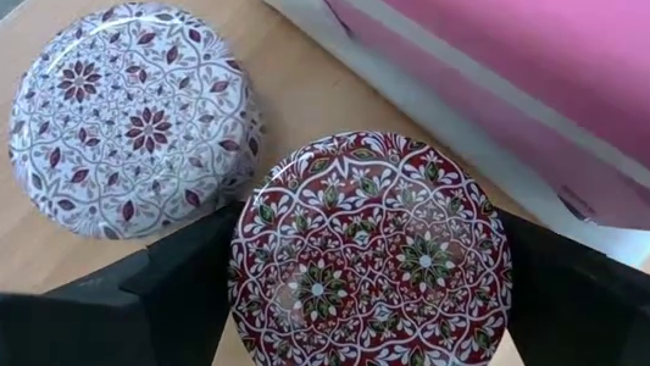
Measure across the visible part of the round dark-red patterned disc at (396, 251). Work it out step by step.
Real size ≈ 5.8 cm
Edges: (232, 251), (509, 251)
Size in the image = 509 - 232 = 277 px
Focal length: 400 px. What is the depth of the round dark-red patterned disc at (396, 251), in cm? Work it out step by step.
Distance from the camera = focal length · real size / size in the image = 400 · 5.8 / 277 = 8.4 cm
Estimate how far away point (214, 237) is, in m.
0.085
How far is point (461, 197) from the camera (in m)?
0.083
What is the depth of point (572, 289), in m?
0.065
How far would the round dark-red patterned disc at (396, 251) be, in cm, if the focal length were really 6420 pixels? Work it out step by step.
Distance from the camera = focal length · real size / size in the image = 6420 · 5.8 / 277 = 134.4 cm
